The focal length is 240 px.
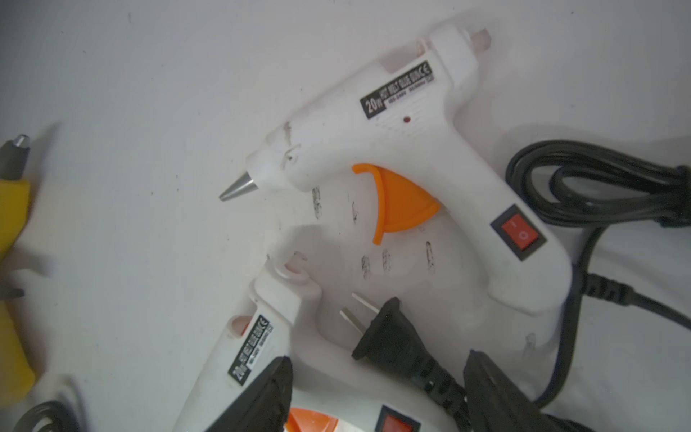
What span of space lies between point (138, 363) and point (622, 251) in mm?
251

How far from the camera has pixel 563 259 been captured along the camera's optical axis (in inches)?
3.29

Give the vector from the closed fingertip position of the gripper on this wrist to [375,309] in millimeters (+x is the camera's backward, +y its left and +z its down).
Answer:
(-17, -5, -13)

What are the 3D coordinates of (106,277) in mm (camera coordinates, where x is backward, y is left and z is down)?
(-153, 157, 33)

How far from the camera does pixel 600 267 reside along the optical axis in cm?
9.6

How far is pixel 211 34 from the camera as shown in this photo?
0.143 m

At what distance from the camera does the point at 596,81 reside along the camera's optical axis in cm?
10.0

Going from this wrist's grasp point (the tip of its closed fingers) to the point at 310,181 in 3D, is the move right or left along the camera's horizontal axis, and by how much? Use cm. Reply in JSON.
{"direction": "left", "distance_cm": 2.5}

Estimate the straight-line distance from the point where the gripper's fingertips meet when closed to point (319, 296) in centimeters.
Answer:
3.3

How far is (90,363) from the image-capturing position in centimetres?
15.2

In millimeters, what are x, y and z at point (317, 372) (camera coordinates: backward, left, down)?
(-92, 14, 53)

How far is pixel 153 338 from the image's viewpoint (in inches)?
5.65

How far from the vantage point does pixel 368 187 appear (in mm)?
117

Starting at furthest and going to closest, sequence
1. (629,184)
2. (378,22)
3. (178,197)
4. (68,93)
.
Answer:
(68,93) → (178,197) → (378,22) → (629,184)

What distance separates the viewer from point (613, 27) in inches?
3.91

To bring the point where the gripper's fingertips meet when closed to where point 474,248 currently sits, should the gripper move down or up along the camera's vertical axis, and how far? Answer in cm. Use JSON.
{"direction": "up", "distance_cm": 4.1}

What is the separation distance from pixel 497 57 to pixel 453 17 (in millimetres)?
27

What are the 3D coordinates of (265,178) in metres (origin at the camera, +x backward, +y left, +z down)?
(-0.108, 0.040, -0.018)

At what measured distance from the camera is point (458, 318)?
4.15 inches

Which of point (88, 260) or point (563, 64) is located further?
point (88, 260)

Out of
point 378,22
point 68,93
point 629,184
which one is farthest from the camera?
point 68,93

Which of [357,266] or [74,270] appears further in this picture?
[74,270]

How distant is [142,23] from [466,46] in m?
0.197

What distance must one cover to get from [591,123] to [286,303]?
5.69 inches

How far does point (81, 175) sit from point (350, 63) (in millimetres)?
189

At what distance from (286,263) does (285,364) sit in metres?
0.041

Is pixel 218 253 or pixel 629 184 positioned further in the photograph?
pixel 218 253
